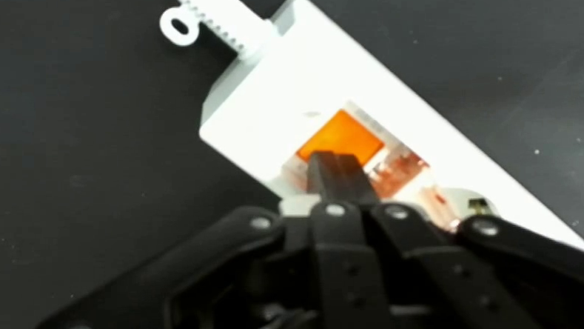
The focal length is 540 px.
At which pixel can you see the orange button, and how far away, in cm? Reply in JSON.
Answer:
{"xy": [341, 133], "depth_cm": 17.2}

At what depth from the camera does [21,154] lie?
0.213 metres

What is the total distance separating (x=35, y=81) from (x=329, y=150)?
115 millimetres

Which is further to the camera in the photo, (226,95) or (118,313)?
(226,95)

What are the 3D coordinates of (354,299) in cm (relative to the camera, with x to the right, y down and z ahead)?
(1.0, 2.2, 9.3)

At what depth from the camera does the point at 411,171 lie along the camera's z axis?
0.580 feet

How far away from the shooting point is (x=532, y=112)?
0.211 m

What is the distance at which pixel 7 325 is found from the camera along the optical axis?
0.259 m

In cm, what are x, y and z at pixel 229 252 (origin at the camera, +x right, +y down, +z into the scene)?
(-1.3, 1.8, 11.0)

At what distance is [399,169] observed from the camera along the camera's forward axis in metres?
0.177

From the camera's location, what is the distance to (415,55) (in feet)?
0.648

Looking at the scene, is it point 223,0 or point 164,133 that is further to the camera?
point 164,133

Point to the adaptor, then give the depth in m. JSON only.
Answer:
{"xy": [387, 101], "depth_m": 0.169}

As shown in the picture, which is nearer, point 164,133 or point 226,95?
point 226,95

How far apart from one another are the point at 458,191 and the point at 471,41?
55 mm

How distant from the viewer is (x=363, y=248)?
10.8 cm

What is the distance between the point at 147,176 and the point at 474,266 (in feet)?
0.486

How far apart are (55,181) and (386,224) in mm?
152

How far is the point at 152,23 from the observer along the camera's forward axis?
0.617ft
